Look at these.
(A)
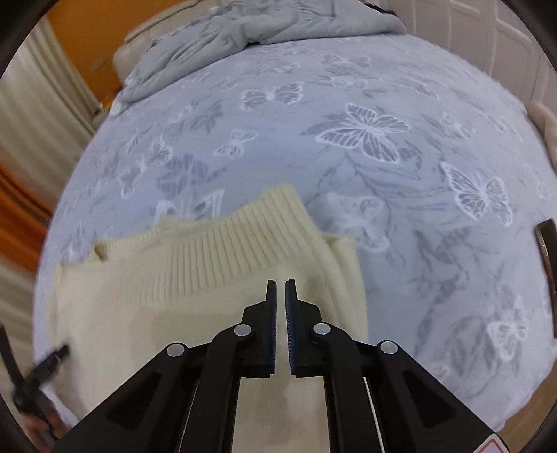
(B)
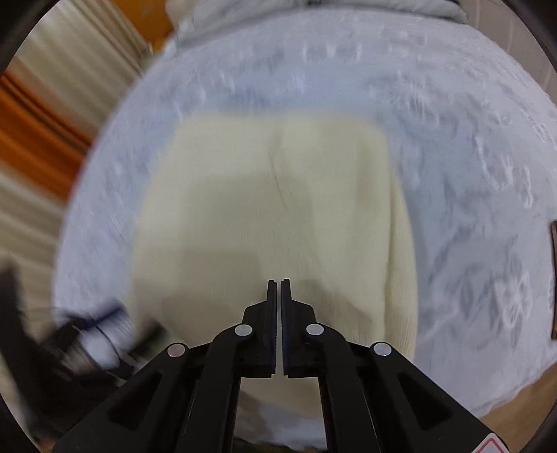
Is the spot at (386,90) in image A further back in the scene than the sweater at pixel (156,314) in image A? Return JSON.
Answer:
{"result": true}
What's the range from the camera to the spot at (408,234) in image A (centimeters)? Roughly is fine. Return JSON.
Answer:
{"result_cm": 18}
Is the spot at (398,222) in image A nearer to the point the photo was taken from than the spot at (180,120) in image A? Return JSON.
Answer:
{"result": true}
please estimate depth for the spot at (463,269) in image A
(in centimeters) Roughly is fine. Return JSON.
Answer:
{"result_cm": 15}
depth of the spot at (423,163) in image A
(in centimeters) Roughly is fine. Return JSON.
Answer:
{"result_cm": 21}
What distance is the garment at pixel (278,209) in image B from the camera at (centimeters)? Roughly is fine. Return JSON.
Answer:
{"result_cm": 17}
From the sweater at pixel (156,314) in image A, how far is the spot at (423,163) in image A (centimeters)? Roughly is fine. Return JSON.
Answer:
{"result_cm": 33}
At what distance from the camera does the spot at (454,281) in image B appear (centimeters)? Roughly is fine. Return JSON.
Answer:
{"result_cm": 14}
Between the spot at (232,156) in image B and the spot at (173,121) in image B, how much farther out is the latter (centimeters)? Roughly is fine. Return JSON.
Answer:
{"result_cm": 18}
